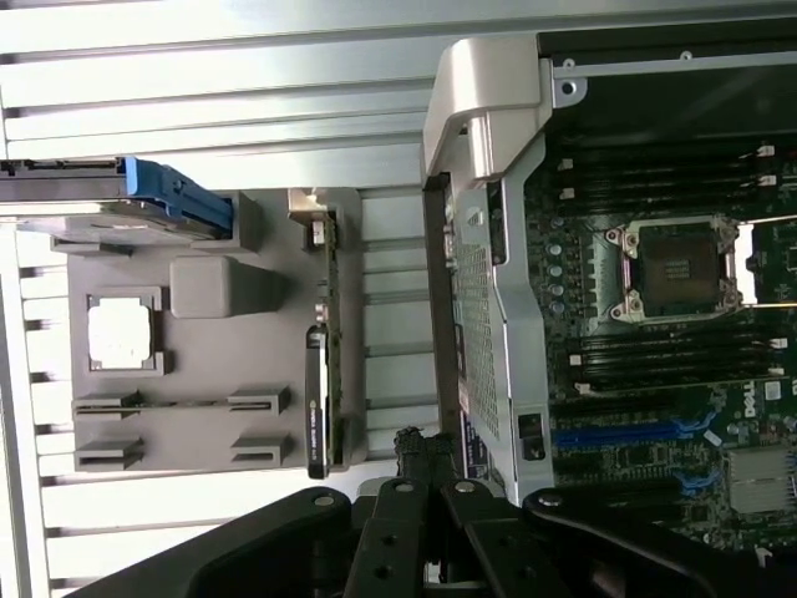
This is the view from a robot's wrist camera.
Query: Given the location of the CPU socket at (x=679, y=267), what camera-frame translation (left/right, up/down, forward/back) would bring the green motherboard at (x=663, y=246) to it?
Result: right: 12 mm, down: 15 mm, forward: 1 mm
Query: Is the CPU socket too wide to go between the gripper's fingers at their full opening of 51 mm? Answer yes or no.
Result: yes
